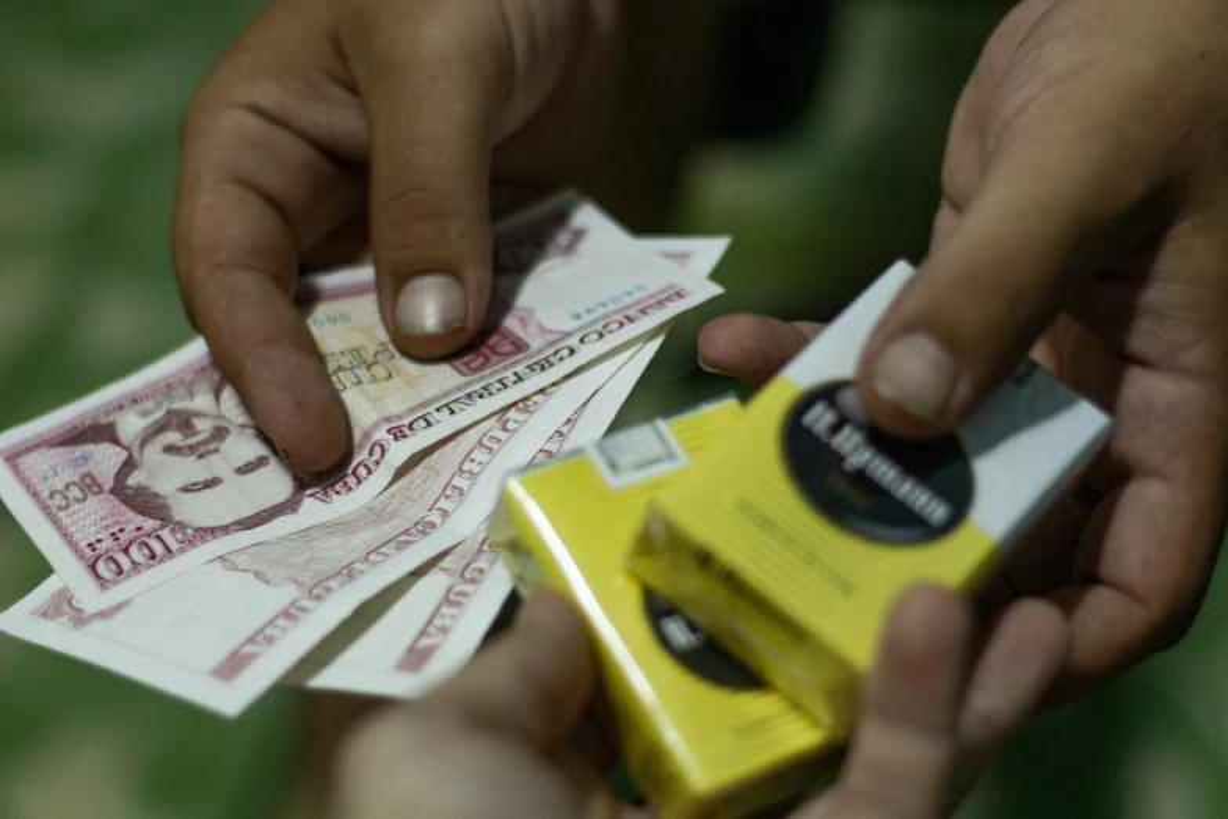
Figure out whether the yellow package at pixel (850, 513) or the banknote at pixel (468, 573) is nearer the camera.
The yellow package.
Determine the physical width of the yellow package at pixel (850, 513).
About 4.8cm.
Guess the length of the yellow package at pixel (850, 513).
About 8.6cm.
